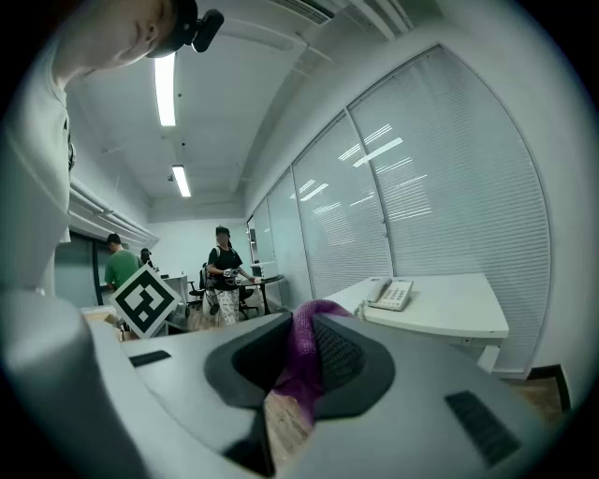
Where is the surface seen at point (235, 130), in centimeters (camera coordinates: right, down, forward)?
(-124.1, -213.9, 216.7)

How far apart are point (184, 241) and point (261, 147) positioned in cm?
351.1

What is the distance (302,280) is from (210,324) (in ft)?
6.644

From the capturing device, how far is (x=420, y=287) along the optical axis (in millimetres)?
606

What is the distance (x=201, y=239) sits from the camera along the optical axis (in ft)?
12.807

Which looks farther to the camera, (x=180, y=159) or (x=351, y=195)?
(x=180, y=159)

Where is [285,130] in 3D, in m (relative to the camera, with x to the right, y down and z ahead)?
(-0.237, -1.881, 2.026)

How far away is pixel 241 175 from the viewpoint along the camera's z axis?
375.2cm

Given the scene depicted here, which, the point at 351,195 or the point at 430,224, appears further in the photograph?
the point at 351,195

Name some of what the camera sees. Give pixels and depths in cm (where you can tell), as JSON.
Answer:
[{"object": "small round table", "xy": [263, 282], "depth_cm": 210.5}, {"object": "pale telephone", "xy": [392, 294], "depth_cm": 53.6}, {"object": "marker cube", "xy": [146, 301]}, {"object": "white table", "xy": [454, 316]}, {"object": "purple cloth", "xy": [298, 374]}]

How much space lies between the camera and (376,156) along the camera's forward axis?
37.87 inches

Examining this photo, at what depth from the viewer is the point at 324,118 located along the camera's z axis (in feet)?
4.291

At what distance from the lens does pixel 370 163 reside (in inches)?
40.19

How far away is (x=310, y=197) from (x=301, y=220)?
1.114 feet

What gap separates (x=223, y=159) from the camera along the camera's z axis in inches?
113.69

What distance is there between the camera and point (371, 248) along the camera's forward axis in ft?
3.638

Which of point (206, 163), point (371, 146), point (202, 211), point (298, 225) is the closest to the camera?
point (371, 146)

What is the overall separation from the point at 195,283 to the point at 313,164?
14.650ft
